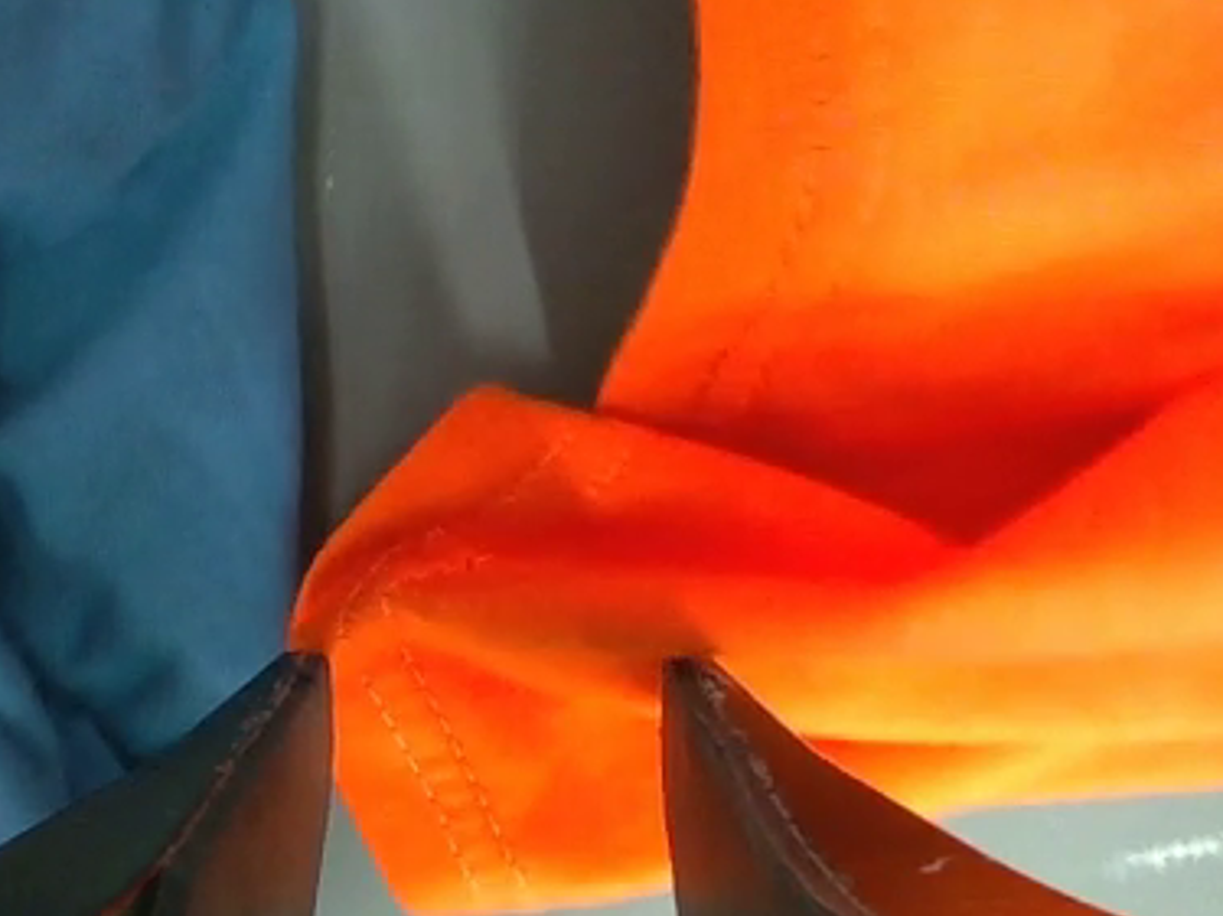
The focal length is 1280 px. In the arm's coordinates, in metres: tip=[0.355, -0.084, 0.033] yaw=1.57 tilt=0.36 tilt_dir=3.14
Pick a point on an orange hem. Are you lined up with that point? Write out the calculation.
Orange hem: pixel (468, 715)
Going straight down, the gripper lands at: (491, 684)
Gap right in the image: about -0.002 m
Gap up in the image: about -0.005 m
Image right, in the arm's axes = (cos(yaw), sin(yaw)) = (cos(1.57), sin(1.57)) = (0.001, 1.000)
Image up, in the arm's axes = (-sin(yaw), cos(yaw)) = (-1.000, 0.001)
Move = gap right * image right + gap up * image up = -0.002 * (0.001, 1.000) + (-0.005) * (-1.000, 0.001) = (0.005, -0.002) m
Target = tip + move = (0.355, -0.084) + (0.005, -0.002) = (0.360, -0.086) m
Distance to move = sqrt(0.005^2 + (-0.002)^2) = 0.005 m
Lined up (within 0.02 m)? 0.005 < 0.02, so yes
